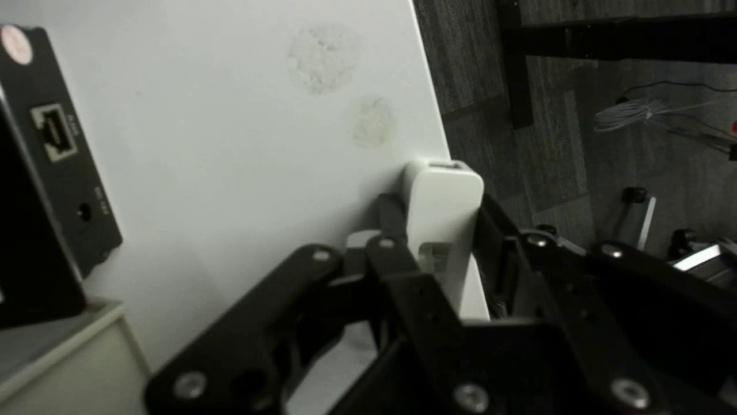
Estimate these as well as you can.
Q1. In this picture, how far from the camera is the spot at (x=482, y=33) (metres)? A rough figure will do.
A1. Maybe 1.5 m.

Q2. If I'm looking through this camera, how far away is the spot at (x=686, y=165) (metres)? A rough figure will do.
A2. I'd say 1.7 m.

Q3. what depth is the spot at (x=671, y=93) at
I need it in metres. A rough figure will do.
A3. 1.6 m, roughly.

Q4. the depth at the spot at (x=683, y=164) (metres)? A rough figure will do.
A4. The depth is 1.7 m.

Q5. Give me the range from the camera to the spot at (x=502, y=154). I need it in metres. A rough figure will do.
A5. Roughly 1.6 m from the viewpoint.

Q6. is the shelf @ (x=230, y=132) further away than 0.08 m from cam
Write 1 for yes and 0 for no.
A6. 1

